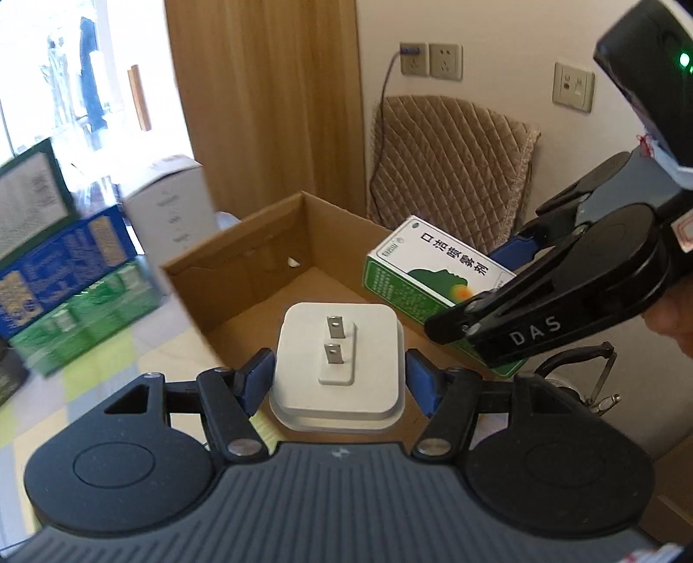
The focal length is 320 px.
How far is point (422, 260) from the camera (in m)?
0.190
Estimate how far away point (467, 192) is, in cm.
66.1
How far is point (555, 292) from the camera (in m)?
0.091
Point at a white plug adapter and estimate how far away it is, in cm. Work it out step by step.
Location: (340, 354)
Edge pixels: (276, 365), (404, 369)
Size in pixels = √((404 - 276)² + (369 - 365)²) = 128 px
Actual size ≈ 5.4 cm
Depth = focal length · actual size / size in pixels = 320 · 5.4 / 128 = 13.5 cm
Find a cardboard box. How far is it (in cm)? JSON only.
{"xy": [237, 284], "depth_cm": 41.1}
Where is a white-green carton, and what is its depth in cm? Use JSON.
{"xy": [422, 270], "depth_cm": 18.4}
